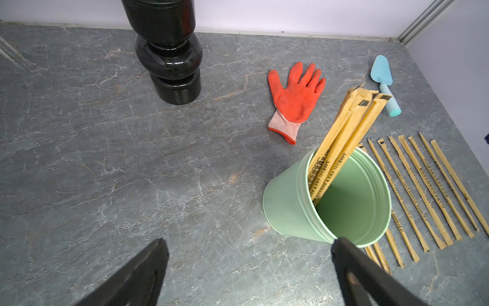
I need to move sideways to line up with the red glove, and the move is 4.6 in to the right.
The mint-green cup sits 7.9 in from the gripper's fingertips.
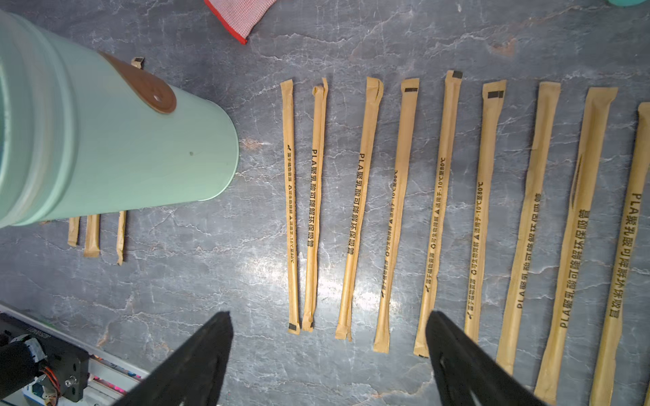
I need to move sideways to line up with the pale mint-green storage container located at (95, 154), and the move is 5.0 in to the left.
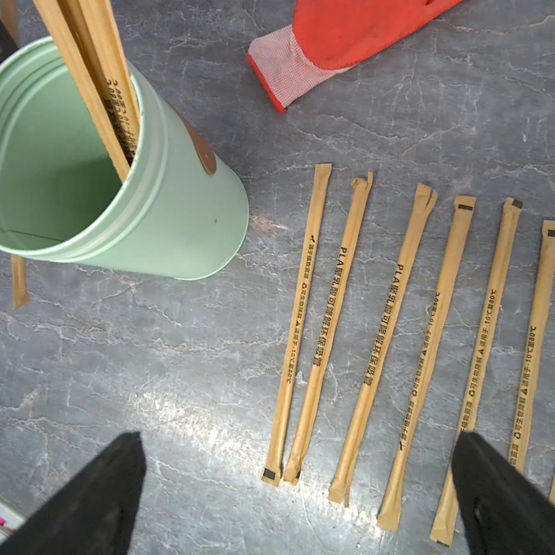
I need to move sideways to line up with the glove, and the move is 2.2 in to the right.
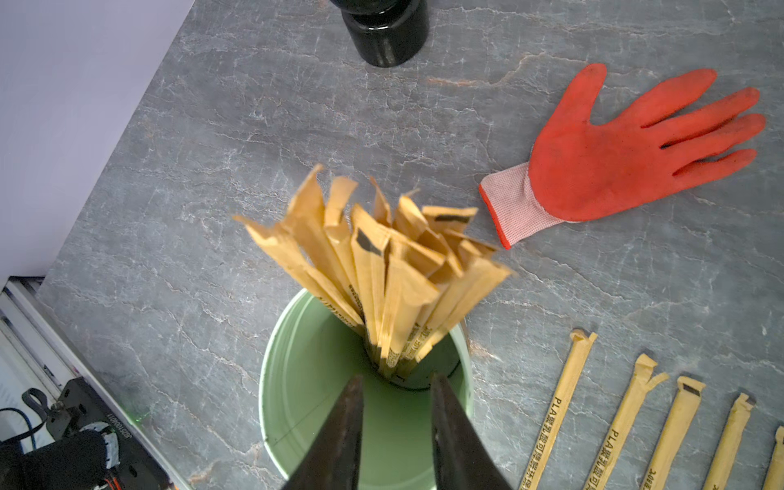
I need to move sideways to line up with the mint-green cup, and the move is 2.3 in to the left.
